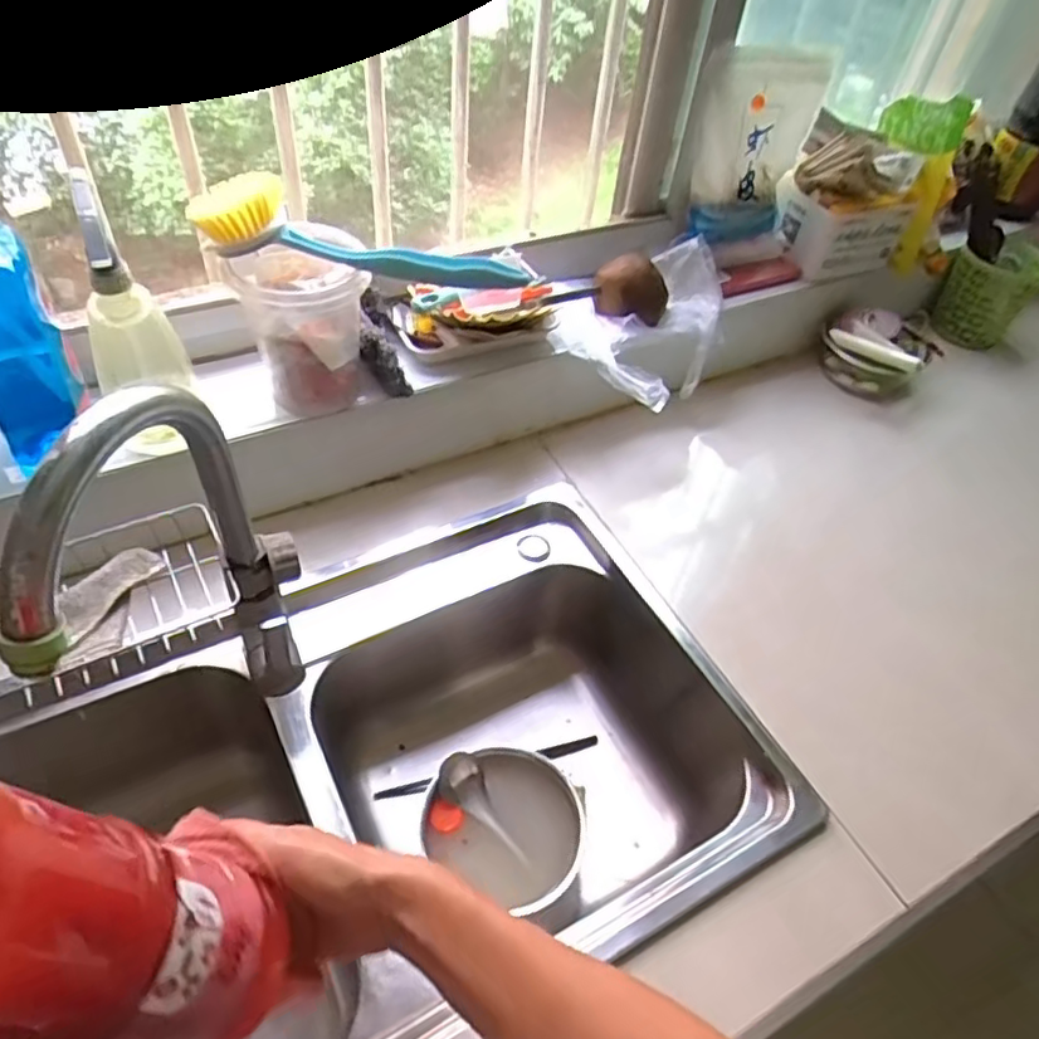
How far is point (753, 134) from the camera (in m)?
0.833
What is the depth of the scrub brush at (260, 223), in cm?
61.9
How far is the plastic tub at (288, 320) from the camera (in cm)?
68.6
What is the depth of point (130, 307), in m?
0.590
